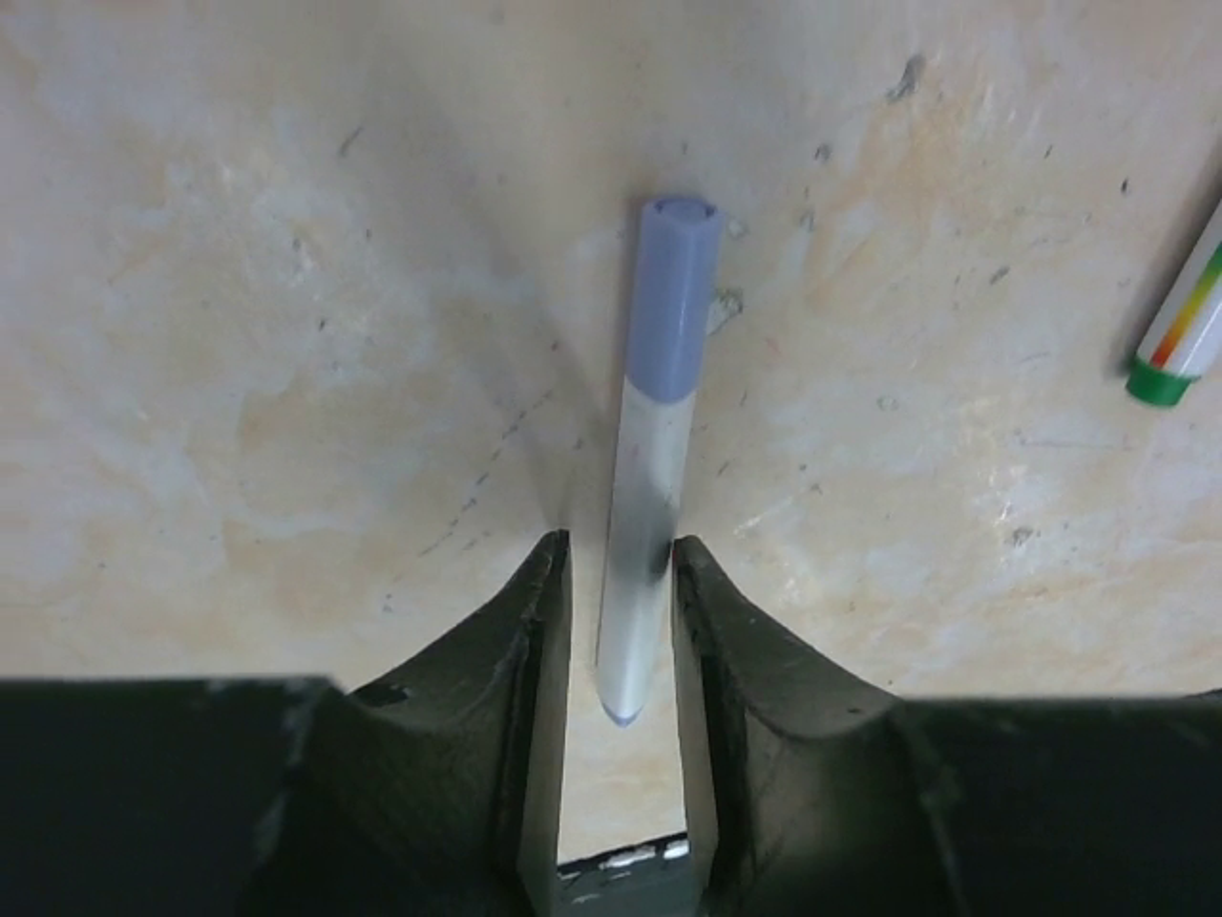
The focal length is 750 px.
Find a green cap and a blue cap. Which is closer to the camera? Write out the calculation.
Green cap: pixel (1152, 386), depth ≈ 13.1 cm
Blue cap: pixel (680, 228), depth ≈ 10.8 cm
Depths: 10.8 < 13.1
Closer to the camera: blue cap
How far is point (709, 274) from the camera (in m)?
0.115
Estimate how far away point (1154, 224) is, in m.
0.121
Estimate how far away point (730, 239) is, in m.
0.119
